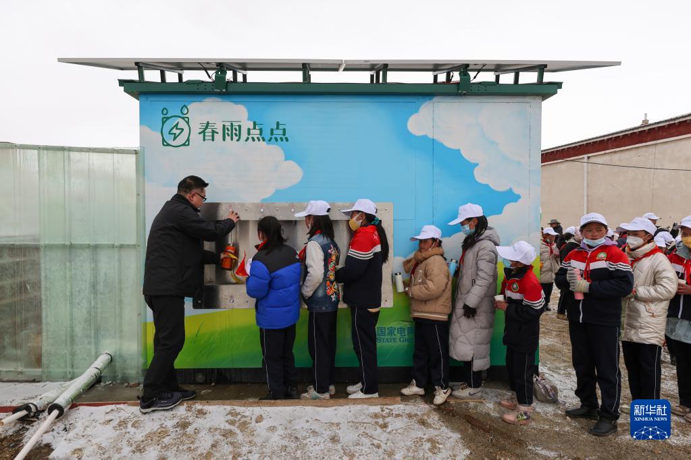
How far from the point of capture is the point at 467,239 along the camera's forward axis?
3.76 m

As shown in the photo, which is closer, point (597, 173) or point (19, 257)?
point (19, 257)

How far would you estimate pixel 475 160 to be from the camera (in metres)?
4.03

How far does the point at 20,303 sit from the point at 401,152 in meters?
4.04

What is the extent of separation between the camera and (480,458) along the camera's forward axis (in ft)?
9.50

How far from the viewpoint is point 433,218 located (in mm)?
4039

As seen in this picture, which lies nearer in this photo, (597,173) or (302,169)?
(302,169)

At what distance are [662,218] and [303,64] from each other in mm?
16526

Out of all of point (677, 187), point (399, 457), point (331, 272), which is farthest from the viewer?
point (677, 187)

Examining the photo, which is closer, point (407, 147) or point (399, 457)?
point (399, 457)

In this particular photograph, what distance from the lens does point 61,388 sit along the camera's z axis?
3.66 m

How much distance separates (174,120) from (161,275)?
156 centimetres

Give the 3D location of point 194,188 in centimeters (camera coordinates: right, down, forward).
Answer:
(-134, -37, 356)

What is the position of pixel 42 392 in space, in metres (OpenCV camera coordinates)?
(-2.82, 1.52, 3.74)

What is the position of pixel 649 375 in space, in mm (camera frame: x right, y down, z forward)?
(2537, 1215, 3346)

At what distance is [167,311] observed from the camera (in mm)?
3424

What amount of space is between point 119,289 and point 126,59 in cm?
219

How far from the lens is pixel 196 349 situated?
4.03 meters

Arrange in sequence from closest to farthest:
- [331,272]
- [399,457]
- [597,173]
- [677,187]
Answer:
[399,457] → [331,272] → [677,187] → [597,173]

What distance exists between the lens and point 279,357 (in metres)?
3.57

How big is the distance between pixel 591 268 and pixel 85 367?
476cm

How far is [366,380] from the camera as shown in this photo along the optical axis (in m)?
3.70

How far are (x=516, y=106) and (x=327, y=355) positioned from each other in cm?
308
